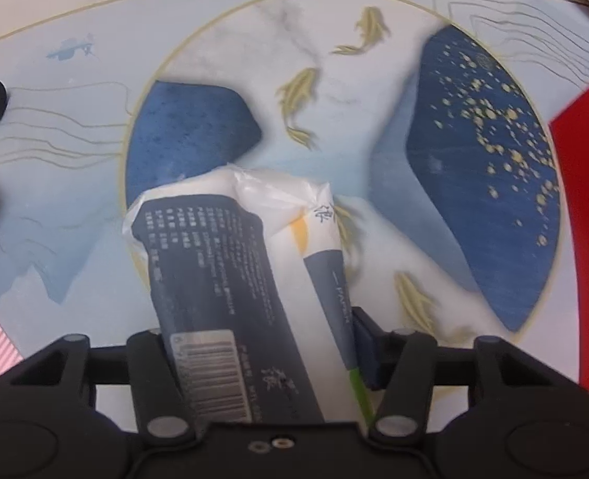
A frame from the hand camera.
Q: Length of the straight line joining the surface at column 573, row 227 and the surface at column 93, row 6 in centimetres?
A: approximately 33.2cm
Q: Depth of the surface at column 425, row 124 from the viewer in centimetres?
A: approximately 19.0cm
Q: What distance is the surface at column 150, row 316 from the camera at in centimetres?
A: approximately 16.3cm
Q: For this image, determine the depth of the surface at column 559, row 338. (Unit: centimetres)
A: approximately 16.9cm
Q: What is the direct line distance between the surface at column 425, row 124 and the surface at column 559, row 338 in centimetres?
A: approximately 13.7cm
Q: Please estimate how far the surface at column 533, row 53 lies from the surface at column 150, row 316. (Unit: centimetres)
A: approximately 28.5cm
